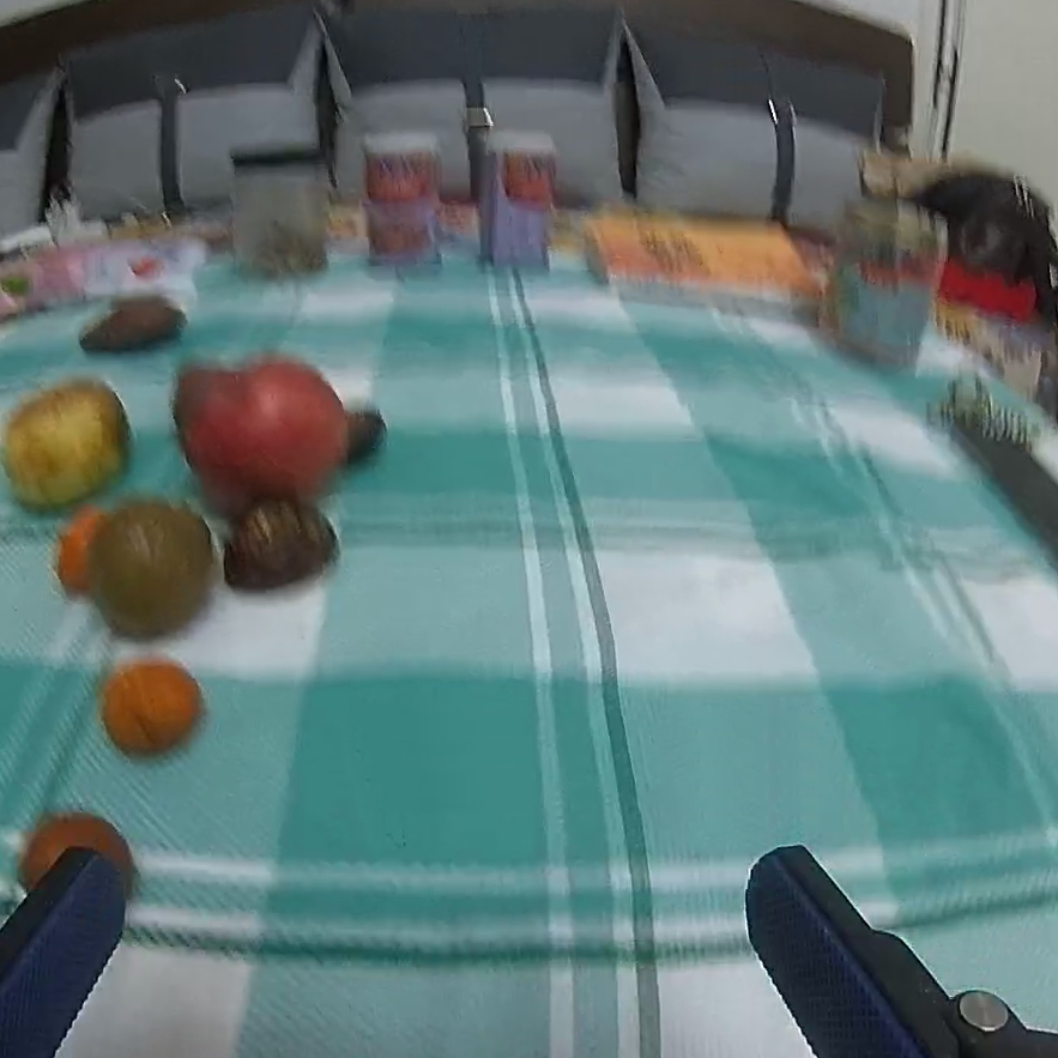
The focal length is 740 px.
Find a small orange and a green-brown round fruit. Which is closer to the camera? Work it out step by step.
Small orange: at (74, 550), depth ~ 26.0 cm
Green-brown round fruit: at (152, 568), depth ~ 23.2 cm
Depths: 23.2 < 26.0
Closer: green-brown round fruit
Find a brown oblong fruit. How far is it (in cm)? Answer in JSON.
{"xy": [131, 324], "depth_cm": 44.7}
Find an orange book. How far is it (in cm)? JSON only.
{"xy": [694, 253], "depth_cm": 56.8}
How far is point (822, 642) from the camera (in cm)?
25.0
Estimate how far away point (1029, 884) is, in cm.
16.9
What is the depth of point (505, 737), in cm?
22.3
